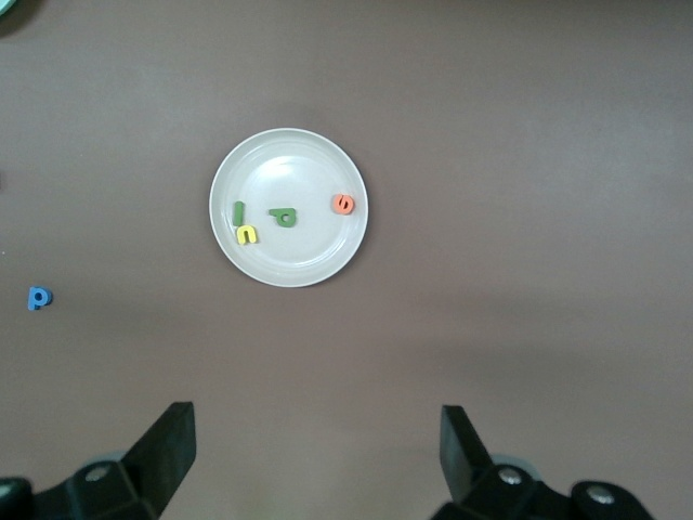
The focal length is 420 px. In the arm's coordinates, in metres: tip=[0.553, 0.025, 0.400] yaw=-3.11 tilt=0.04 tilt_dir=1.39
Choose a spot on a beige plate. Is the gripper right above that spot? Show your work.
Beige plate: at (293, 261)
Where the gripper would land: (340, 262)
Offset right in the picture: about -0.062 m
Offset up in the picture: about 0.001 m
Picture right, in the arm's axes = (cos(yaw), sin(yaw)) = (cos(-3.11), sin(-3.11)) = (-1.000, -0.032)
Picture up, in the arm's axes = (-sin(yaw), cos(yaw)) = (0.032, -1.000)
Move = offset right * picture right + offset up * picture up = -0.062 * (-1.000, -0.032) + 0.001 * (0.032, -1.000) = (0.062, 0.001) m
New position = tip + move = (0.553, 0.025) + (0.062, 0.001) = (0.615, 0.026) m
Distance to move = sqrt(0.062^2 + 0.001^2) = 0.062 m
Lined up (within 0.02 m)? 0.062 >= 0.02, so no
